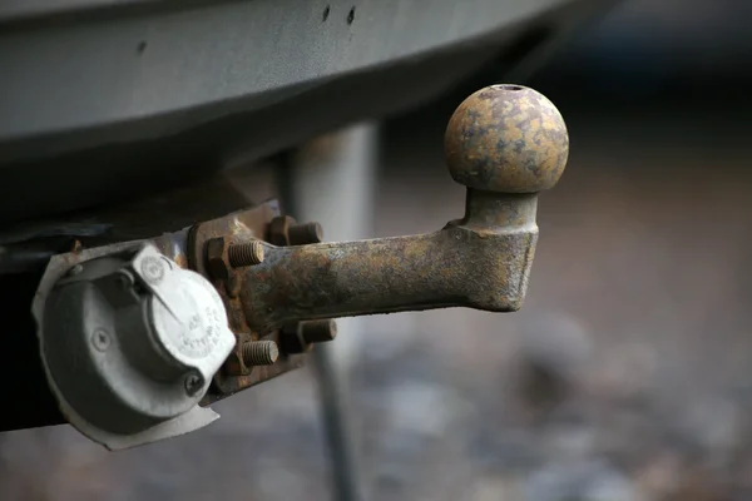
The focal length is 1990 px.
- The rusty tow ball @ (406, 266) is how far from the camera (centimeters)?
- 81.5 cm
